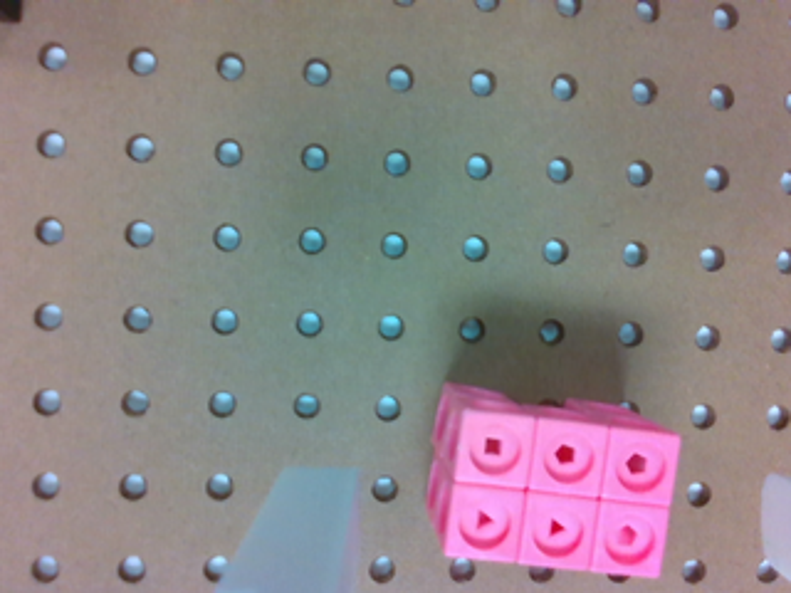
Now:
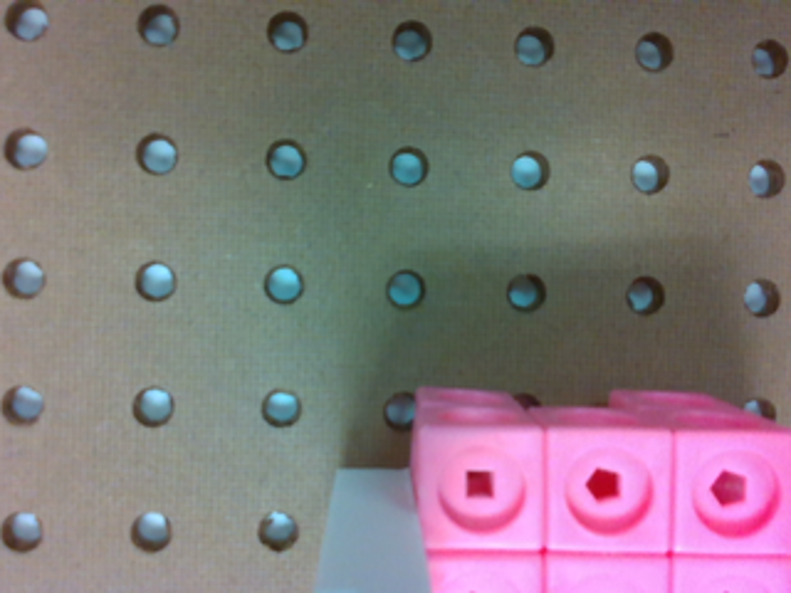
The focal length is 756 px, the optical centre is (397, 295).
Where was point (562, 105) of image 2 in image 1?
[497, 205]
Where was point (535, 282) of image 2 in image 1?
[478, 323]
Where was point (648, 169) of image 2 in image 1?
[555, 246]
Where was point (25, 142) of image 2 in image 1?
[137, 228]
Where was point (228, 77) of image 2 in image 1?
[274, 186]
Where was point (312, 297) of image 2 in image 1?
[328, 332]
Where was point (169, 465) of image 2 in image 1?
[232, 443]
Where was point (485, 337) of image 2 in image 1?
[444, 359]
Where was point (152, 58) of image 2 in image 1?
[224, 174]
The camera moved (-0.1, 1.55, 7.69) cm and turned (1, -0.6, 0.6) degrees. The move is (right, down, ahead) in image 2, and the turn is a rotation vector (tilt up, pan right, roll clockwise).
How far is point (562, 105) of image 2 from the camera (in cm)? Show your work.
Match in image 1: (497, 205)
Lens distortion: small
Without the rotation = (497, 205) rotated by (-1, 0.6, -0.6) degrees = (504, 217)
Shift in y = 217 - 105 = 112 px
Pixels from centre = 217 - 295 = -78 px
Depth = (focal length * move down - pixels from centre * move ahead) / shift = (756 * 1.55 - (-78) * 7.69) / 112 = (1171.8 - (-599.82)) / 112 = 1771.62 / 112 = 15.8 cm
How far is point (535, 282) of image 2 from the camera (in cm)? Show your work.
Match in image 1: (478, 323)
Lens distortion: small
Without the rotation = (478, 323) rotated by (-1, 0.6, -0.6) degrees = (486, 335)
Shift in y = 335 - 282 = 53 px
Pixels from centre = 335 - 295 = 40 px
Depth = (focal length * move down - pixels from centre * move ahead) / shift = (756 * 1.55 - 40 * 7.69) / 53 = (1171.8 - 307.6) / 53 = 864.2 / 53 = 16.3 cm
